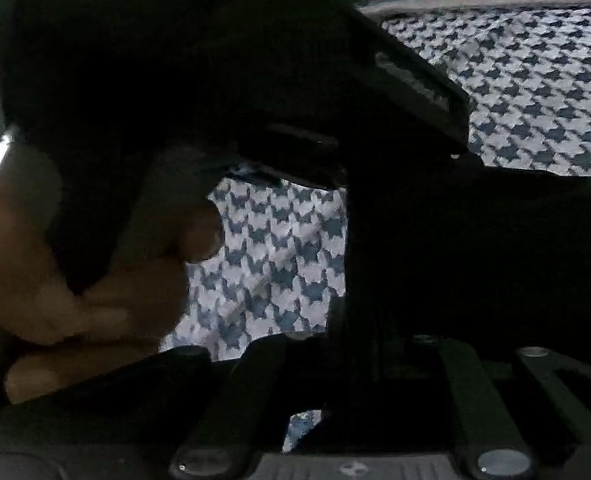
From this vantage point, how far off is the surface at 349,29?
Somewhere near 11.3 centimeters.
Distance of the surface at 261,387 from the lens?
That's 8.1 centimeters.
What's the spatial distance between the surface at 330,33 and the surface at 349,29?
0.6 centimeters
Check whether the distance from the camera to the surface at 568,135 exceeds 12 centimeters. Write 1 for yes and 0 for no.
1
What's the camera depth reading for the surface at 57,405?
It's roughly 7.2 centimeters from the lens.
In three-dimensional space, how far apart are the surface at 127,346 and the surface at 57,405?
It's about 5.5 centimeters.
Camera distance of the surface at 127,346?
The surface at 127,346 sits about 12.7 centimeters away.
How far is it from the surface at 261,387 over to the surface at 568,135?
I get 26.2 centimeters.
